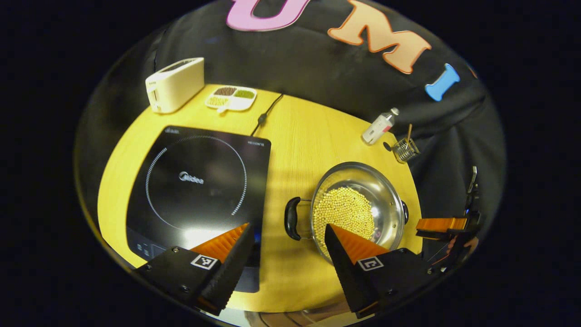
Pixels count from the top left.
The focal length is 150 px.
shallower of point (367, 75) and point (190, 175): point (190, 175)
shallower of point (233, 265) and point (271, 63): point (233, 265)
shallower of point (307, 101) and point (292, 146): point (292, 146)
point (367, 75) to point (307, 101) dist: 26.7 cm
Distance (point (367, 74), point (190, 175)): 59.7 cm
